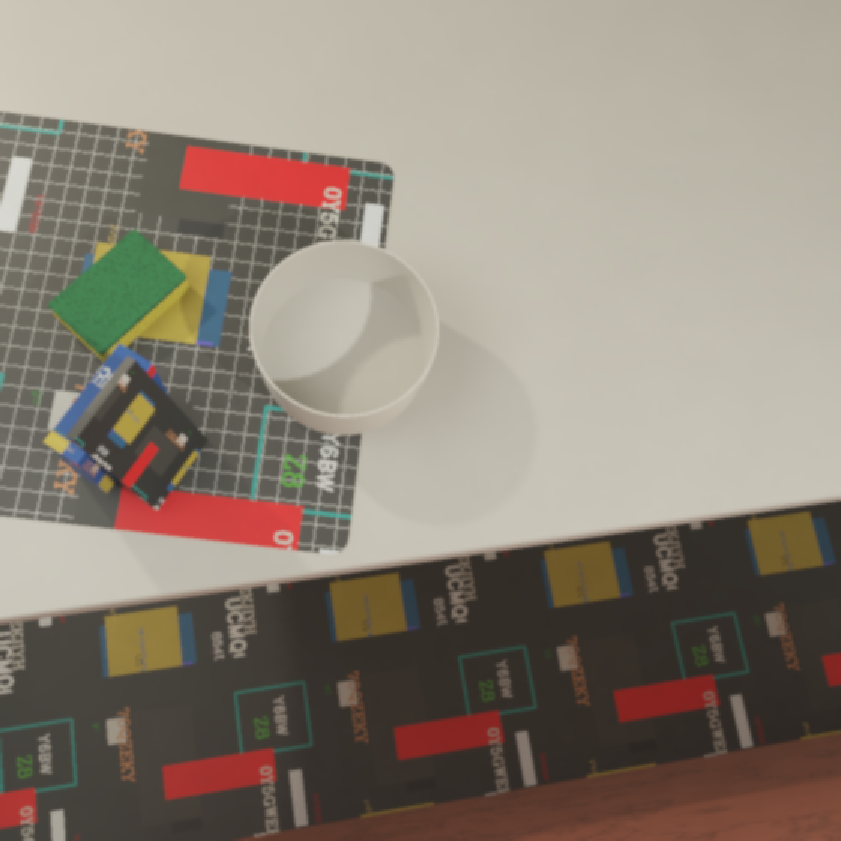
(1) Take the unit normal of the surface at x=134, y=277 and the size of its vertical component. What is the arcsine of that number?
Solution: 90°
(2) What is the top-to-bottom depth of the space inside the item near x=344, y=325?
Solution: 66mm
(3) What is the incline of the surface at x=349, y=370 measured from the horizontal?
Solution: 0°
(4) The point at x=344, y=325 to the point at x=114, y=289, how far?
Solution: 197mm
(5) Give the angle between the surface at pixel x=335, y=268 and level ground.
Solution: 86°
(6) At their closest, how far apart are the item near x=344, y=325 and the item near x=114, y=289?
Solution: 73mm
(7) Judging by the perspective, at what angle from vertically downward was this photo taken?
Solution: 17°
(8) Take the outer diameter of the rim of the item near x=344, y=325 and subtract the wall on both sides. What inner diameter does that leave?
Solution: 150mm
